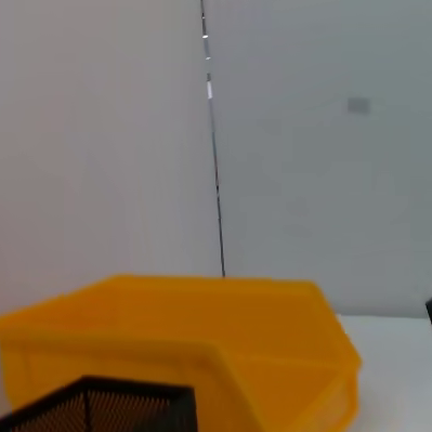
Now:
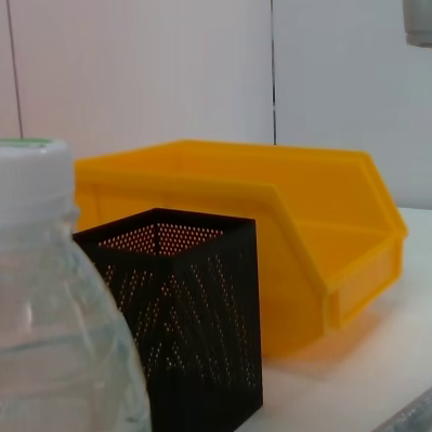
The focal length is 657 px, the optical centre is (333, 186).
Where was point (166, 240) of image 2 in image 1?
[97, 412]
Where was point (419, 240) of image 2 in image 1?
[375, 357]
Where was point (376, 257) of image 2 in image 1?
[329, 399]
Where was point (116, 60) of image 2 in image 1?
[49, 193]
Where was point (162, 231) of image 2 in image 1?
[93, 400]
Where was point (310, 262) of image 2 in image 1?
[257, 422]
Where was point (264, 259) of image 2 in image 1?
[208, 418]
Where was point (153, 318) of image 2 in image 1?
out of view
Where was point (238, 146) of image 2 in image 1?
[180, 280]
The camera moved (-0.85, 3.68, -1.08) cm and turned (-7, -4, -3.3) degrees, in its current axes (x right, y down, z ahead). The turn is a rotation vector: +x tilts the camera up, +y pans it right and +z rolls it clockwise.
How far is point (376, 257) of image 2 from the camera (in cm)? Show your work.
In image 1: (329, 399)
Lens distortion: small
Corrected for the turn = (329, 399) rotated by (7, 4, 3.3) degrees = (365, 314)
Disparity in y = 314 - 257 = 57 px
Pixels from centre = 314 - 186 = 128 px
Depth = (focal length * move down - pixels from centre * move ahead) / disparity = (657 * 3.68 - 128 * (-1.08)) / 57 = (2417.76 - (-138.24)) / 57 = 2556 / 57 = 44.8 cm
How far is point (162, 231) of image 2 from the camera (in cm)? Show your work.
In image 1: (93, 400)
Lens distortion: small
Corrected for the turn = (93, 400) rotated by (7, 4, 3.3) degrees = (141, 298)
Disparity in y = 298 - 231 = 67 px
Pixels from centre = 298 - 186 = 112 px
Depth = (focal length * move down - pixels from centre * move ahead) / disparity = (657 * 3.68 - 112 * (-1.08)) / 67 = (2417.76 - (-120.96)) / 67 = 2538.72 / 67 = 37.9 cm
